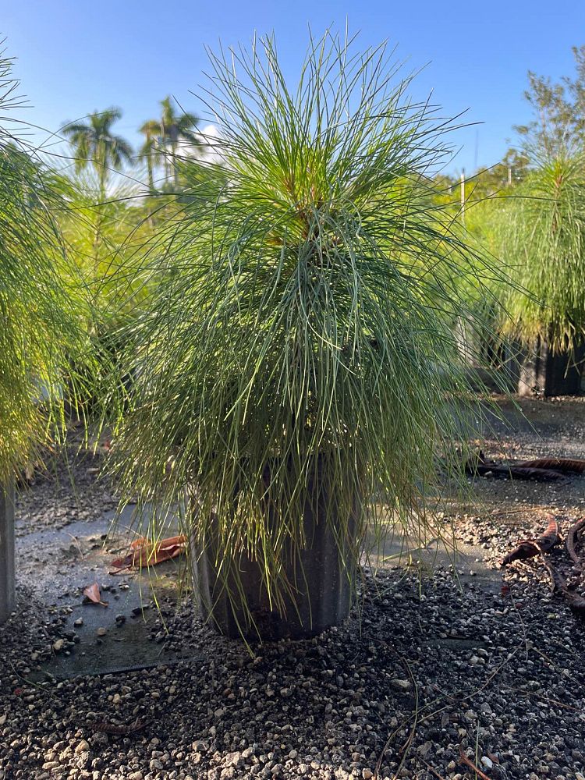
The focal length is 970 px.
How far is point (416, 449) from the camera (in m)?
1.513
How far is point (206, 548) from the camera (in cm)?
158.9
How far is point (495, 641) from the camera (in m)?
1.631
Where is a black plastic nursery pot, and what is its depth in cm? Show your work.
Location: (301, 576)
Endpoints: (215, 627), (360, 513)
Span in pixels = sqrt((360 - 215)^2 + (627 - 513)^2) = 184 px
Real span ≈ 30.7 cm
Depth = focal length * real span / span in pixels = 970 * 30.7 / 184 = 161.8 cm
